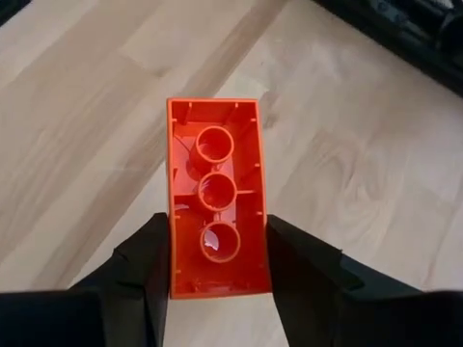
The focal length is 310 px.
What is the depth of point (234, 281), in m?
0.097
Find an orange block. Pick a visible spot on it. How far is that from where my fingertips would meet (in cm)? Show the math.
Where the fingertips would meet: pixel (222, 228), depth: about 10.9 cm
Orange block: pixel (215, 172), depth: about 10.0 cm
Forward = object depth - fingertip depth = 10.0 - 10.9 = -0.9 cm
Right of the fingertips: about -0.3 cm
Down from the fingertips: about -1.9 cm
Distance = sqrt(forward^2 + right^2 + down^2) = sqrt((-0.9)^2 + (-0.3)^2 + (-1.9)^2) = 2.1 cm
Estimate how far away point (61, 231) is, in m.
0.227
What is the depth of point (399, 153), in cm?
29.3
